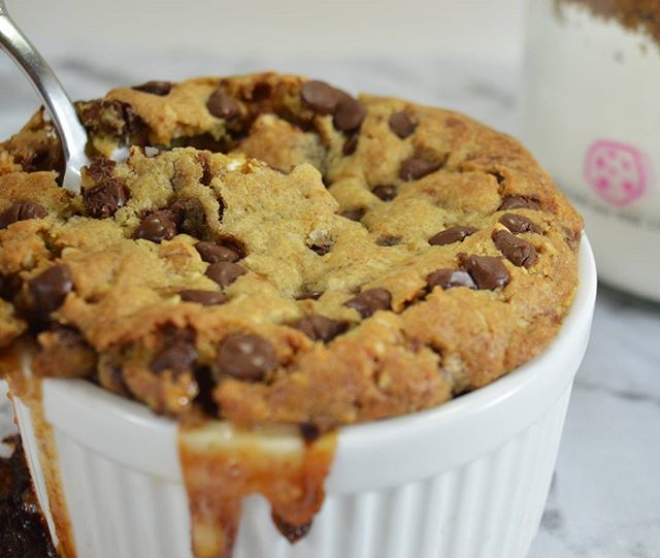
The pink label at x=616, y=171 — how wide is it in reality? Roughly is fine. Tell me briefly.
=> About 2 cm, judging by the image.
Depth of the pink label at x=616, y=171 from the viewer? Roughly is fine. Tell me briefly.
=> Depth: 39 cm.
